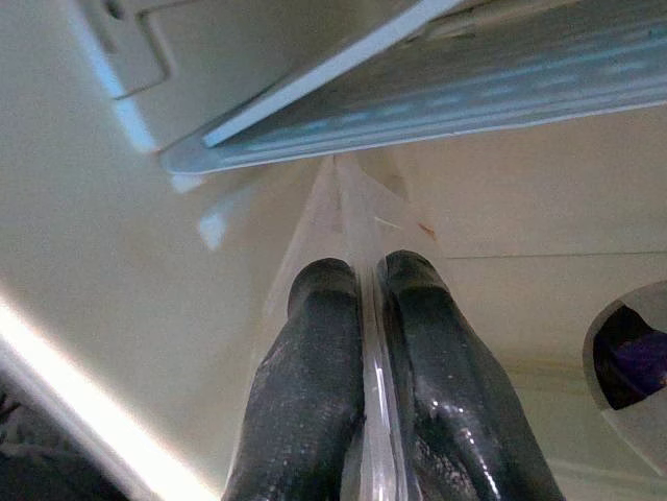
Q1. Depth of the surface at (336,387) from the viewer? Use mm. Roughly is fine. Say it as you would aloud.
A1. Fifty-eight millimetres.

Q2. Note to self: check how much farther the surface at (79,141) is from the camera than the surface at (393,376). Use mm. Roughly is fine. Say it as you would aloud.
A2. Eighty-five millimetres.

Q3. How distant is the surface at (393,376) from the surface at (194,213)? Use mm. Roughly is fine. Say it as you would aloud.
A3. One hundred forty-eight millimetres.

